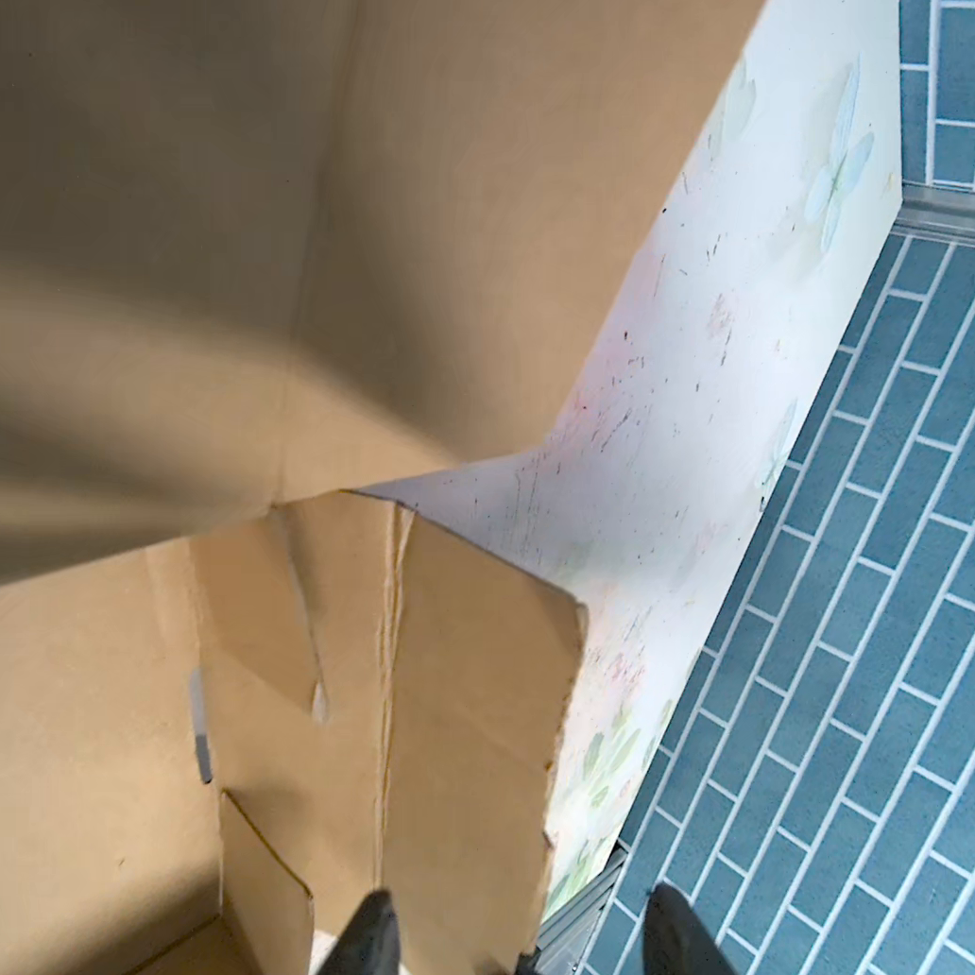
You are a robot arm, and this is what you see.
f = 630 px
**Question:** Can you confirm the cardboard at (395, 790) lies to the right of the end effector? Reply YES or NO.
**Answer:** NO.

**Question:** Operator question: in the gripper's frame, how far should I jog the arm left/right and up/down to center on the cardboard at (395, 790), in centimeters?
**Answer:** Left by 2.9 cm, down by 3.4 cm.

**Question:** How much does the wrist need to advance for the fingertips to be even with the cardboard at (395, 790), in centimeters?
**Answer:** Approx. 5.7 cm.

